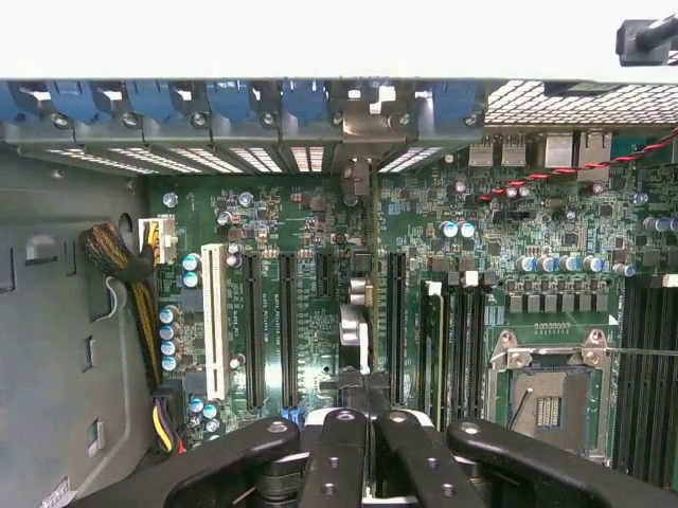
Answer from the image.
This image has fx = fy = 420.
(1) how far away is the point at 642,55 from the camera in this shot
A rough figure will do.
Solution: Its depth is about 9 centimetres.
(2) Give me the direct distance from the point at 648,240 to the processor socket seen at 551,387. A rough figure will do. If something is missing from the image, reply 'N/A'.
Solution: approx 11 centimetres
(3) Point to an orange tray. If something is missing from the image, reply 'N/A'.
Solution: N/A
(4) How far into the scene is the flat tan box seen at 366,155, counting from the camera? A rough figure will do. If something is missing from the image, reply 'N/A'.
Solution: N/A
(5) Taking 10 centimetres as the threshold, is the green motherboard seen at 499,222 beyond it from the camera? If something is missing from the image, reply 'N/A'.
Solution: Yes.
